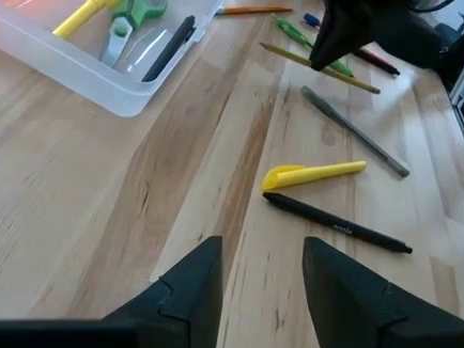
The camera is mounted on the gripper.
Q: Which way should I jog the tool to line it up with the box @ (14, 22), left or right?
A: left
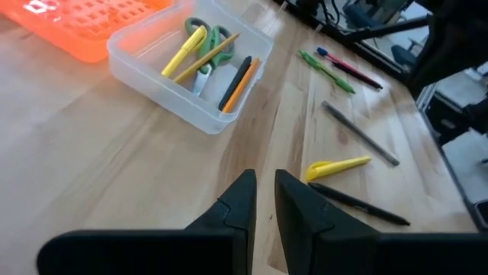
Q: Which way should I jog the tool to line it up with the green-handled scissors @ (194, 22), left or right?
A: left
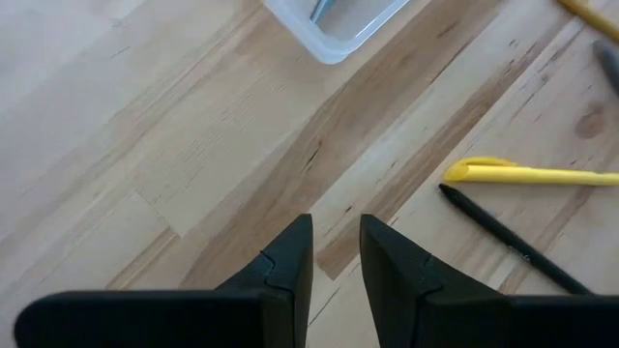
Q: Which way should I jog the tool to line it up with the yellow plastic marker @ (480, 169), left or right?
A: right
